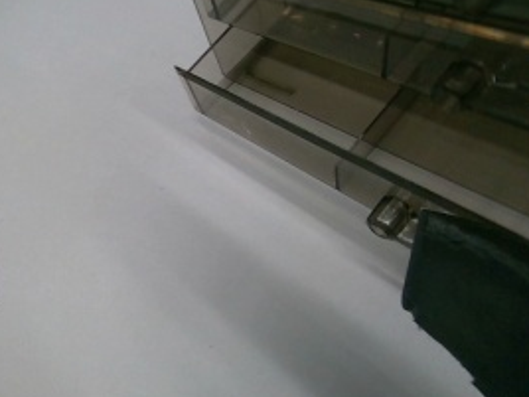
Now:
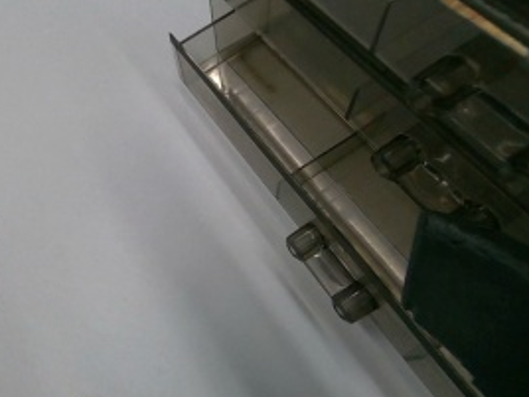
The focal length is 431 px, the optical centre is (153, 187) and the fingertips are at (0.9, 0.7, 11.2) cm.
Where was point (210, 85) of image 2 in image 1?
[230, 102]
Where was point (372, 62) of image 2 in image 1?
out of view
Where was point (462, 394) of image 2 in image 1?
out of view
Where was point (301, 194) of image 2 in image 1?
[367, 167]
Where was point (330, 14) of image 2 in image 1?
out of view
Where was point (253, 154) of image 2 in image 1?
[298, 150]
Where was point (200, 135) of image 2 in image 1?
[235, 155]
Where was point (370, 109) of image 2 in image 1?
[405, 61]
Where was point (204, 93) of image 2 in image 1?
[228, 110]
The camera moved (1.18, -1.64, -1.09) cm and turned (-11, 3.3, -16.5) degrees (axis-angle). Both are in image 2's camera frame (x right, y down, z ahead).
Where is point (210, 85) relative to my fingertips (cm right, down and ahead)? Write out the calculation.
In image 1: (230, 102)
Lens distortion: small
With the camera's turn undone = (230, 102) rotated by (11, -3.3, 16.5) degrees = (242, 38)
Shift in y = 38 - 85 = -47 px
Pixels from centre = 38 - 187 = -149 px
Depth = (focal length * move down - pixels from centre * move ahead) / shift = (431 * (-1.64) - (-149) * (-1.09)) / (-47) = (-706.84 - 162.41) / (-47) = -869.25 / (-47) = 18.5 cm
Right of the camera = (x - centre x) * depth / focal length = (210 - 153) * 18.5 / 431 = 2.4 cm
Down from the camera = (y - centre y) * depth / focal length = (85 - 187) * 18.5 / 431 = -4.4 cm
Offset = (right, down, depth) - fingertips = (2.4, -4.4, 18.5) - (0.9, 0.7, 11.2) = (1.5, -5.1, 7.3) cm
Would the fingertips close on that exact spot? no
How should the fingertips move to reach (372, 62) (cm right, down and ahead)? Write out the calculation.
In image 1: out of view, so can't triangulate
Depth: about 11.8 cm
Right of the camera = (x - centre x) * depth / focal length = (372 - 153) * 11.8 / 431 = 6.0 cm
Down from the camera = (y - centre y) * depth / focal length = (62 - 187) * 11.8 / 431 = -3.4 cm
Offset = (right, down, depth) - fingertips = (6.0, -3.4, 11.8) - (0.9, 0.7, 11.2) = (5.1, -4.1, 0.6) cm
Would the fingertips close on that exact spot? no
